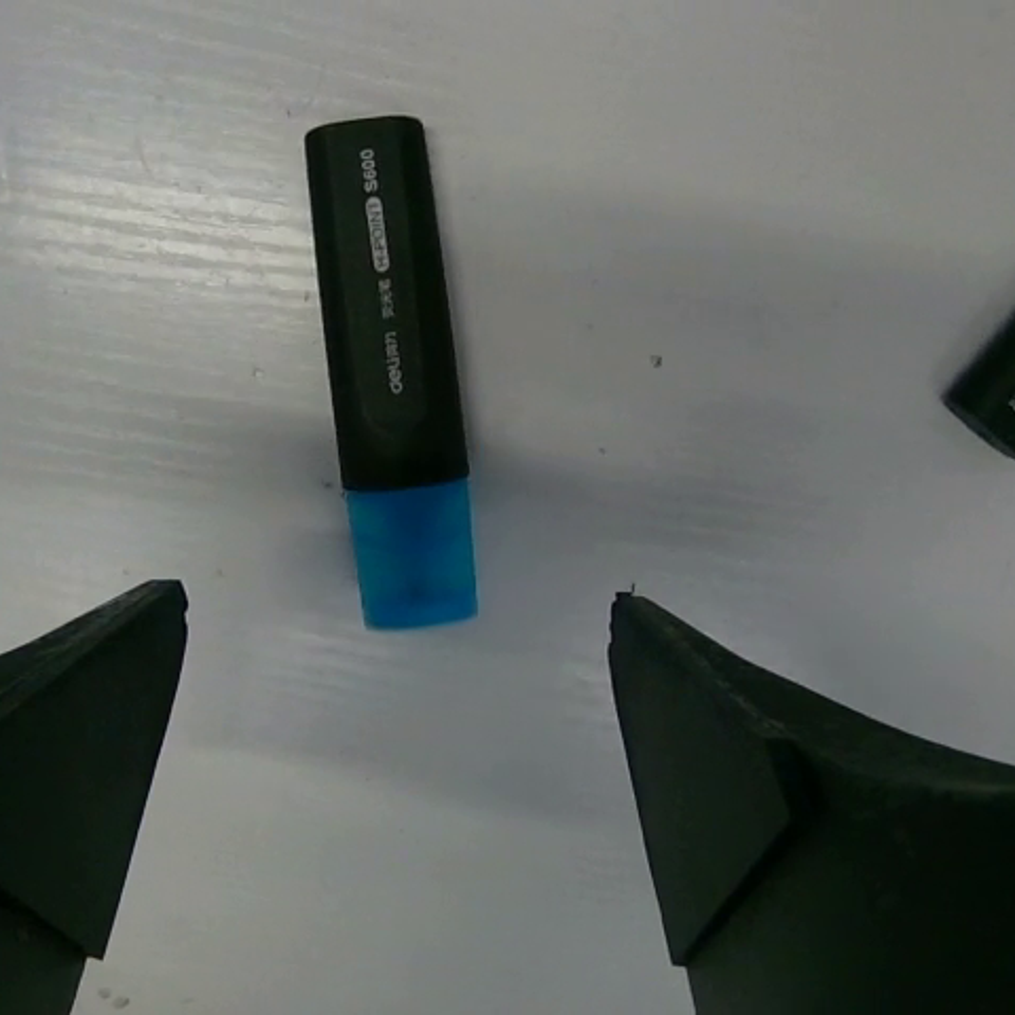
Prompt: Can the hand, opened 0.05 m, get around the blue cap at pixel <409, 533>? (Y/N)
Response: Y

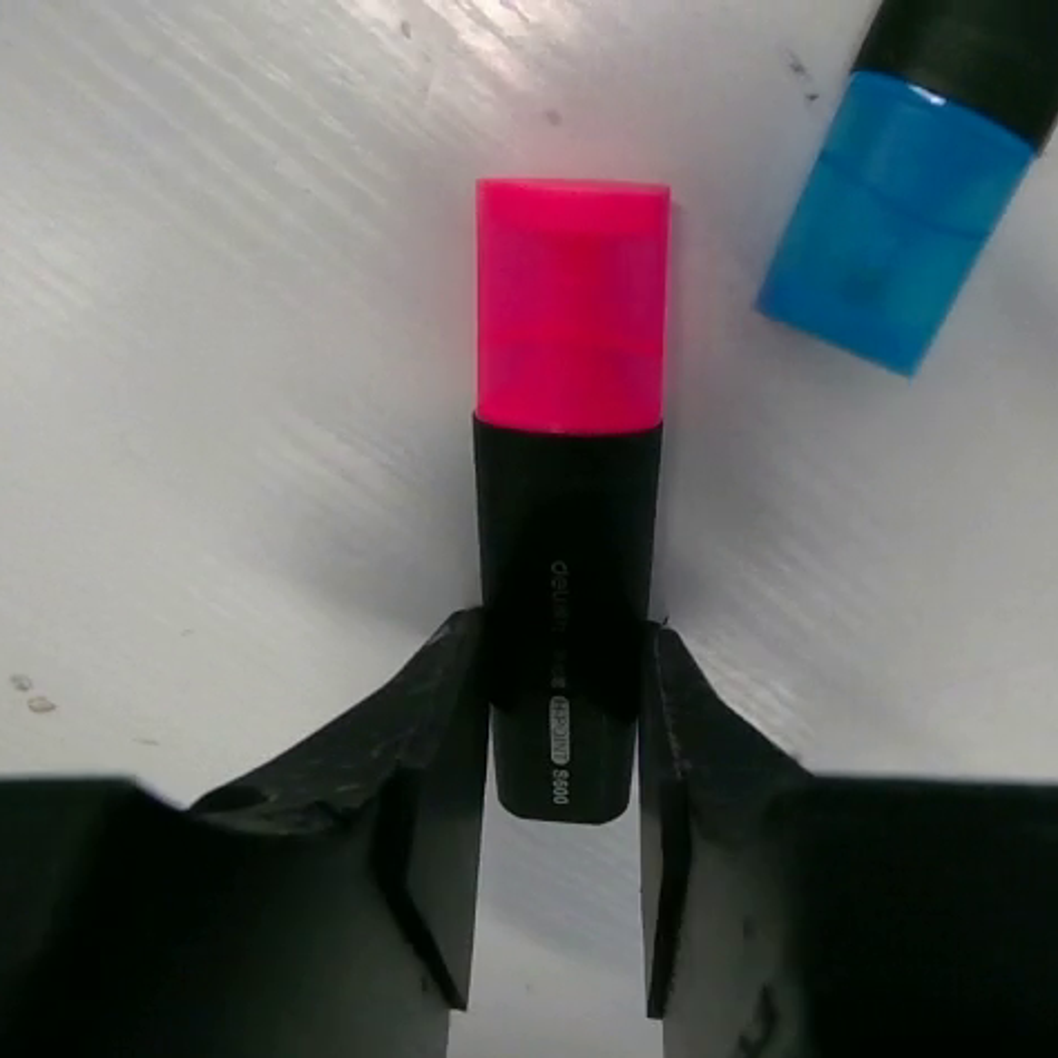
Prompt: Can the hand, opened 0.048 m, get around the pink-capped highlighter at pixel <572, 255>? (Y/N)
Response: Y

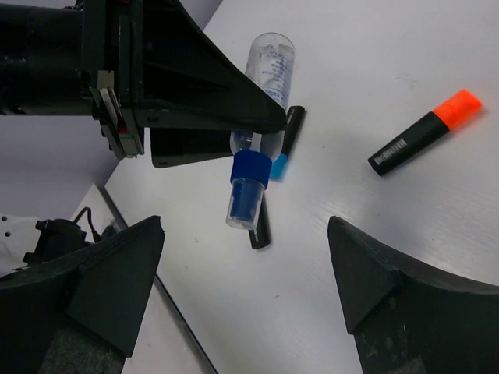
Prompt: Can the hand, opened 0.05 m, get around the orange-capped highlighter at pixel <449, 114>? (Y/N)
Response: Y

